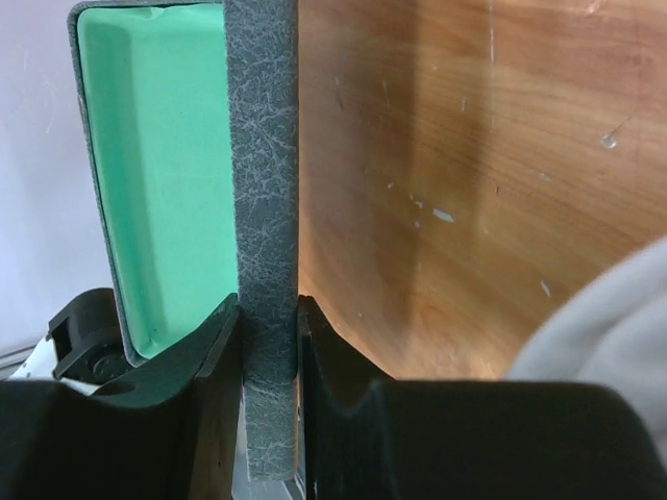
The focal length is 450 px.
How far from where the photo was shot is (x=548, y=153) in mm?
111

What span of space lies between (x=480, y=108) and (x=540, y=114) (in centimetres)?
1.8

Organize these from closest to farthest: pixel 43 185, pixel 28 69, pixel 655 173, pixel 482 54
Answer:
pixel 655 173 < pixel 482 54 < pixel 28 69 < pixel 43 185

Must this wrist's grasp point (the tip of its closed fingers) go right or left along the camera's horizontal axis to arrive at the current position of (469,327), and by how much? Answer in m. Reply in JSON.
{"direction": "right", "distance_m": 0.065}

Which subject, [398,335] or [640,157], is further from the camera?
[398,335]

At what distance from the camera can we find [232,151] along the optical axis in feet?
0.352

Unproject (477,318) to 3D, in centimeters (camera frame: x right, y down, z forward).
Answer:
(4.5, 2.2, 14.7)

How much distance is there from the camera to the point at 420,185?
15.2 centimetres

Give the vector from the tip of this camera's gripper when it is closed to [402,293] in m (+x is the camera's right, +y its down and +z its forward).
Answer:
(0.047, -0.002, 0.030)

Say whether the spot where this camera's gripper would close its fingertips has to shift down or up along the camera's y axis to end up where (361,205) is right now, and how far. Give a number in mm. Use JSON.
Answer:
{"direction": "up", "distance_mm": 37}

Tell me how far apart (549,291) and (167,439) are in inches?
4.15

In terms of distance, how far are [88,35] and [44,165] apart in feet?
1.747

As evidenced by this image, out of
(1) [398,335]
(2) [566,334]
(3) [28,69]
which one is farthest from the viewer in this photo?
(3) [28,69]

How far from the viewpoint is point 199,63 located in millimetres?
166

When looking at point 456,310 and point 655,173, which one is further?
point 456,310

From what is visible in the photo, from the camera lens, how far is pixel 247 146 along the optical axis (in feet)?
0.351

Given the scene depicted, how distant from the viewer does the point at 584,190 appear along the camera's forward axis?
106 millimetres

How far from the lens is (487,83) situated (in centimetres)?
12.0

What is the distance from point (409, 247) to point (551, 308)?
0.182 ft

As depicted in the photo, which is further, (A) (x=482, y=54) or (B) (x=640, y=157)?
(A) (x=482, y=54)

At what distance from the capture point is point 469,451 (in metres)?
0.031

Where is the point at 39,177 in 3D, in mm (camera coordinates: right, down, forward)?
(-415, -102, 590)

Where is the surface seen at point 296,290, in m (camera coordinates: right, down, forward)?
(-0.010, 0.011, 0.123)

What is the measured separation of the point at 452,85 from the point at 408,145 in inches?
1.07

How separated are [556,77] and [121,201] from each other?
163 millimetres

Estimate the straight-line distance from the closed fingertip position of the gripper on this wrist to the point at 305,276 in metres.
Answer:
0.104

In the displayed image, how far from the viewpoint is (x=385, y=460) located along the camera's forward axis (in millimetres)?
31
